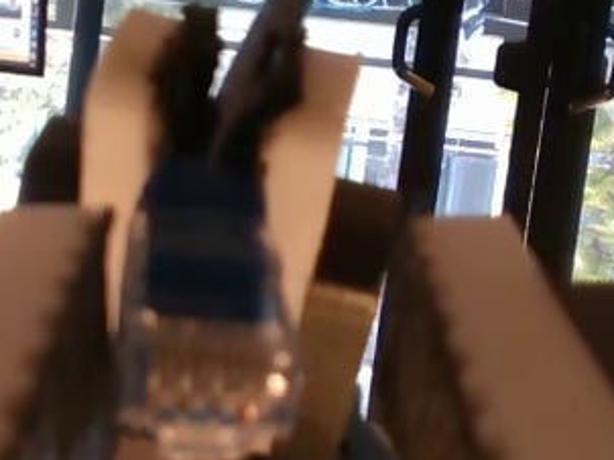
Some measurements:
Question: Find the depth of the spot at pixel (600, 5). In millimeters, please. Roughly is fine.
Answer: 2616 mm

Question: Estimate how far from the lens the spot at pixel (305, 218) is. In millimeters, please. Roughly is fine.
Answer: 121 mm

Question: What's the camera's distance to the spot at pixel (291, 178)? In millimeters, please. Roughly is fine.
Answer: 119 mm

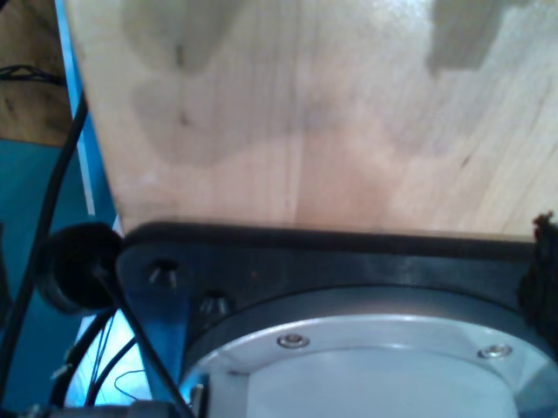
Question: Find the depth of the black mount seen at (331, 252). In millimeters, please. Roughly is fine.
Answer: 134 mm

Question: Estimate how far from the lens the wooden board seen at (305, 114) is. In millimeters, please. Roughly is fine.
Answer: 109 mm

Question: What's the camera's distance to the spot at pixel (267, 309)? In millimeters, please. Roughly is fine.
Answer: 136 mm

